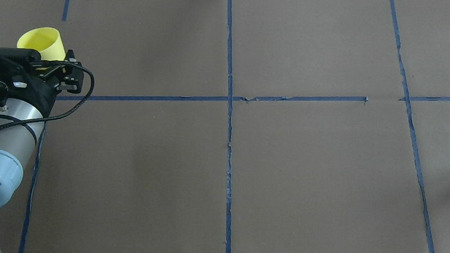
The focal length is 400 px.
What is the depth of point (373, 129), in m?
0.87
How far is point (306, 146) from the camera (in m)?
0.86
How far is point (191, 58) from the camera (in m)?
0.94
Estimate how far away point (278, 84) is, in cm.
91.0
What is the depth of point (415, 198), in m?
0.82
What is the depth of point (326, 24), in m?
0.97
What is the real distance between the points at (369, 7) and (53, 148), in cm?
80.8
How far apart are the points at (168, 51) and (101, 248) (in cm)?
45.9
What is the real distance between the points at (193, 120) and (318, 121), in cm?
27.3
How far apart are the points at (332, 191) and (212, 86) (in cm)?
35.0
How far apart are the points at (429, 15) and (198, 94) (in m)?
0.60
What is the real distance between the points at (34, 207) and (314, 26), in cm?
74.3
